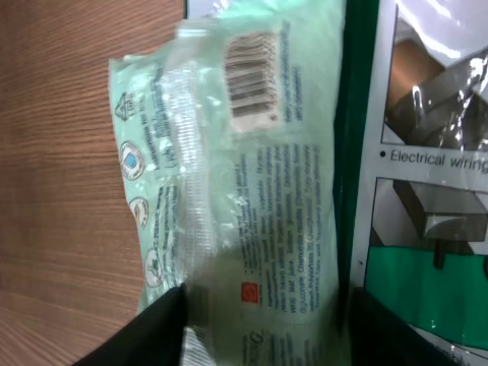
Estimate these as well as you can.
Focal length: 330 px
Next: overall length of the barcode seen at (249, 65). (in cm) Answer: My estimate is 2.5 centimeters.
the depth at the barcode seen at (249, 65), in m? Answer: About 0.085 meters from the camera.
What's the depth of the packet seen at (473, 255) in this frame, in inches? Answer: Roughly 3.0 inches from the viewpoint.
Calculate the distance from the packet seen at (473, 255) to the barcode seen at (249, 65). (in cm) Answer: Around 7.1 centimeters.
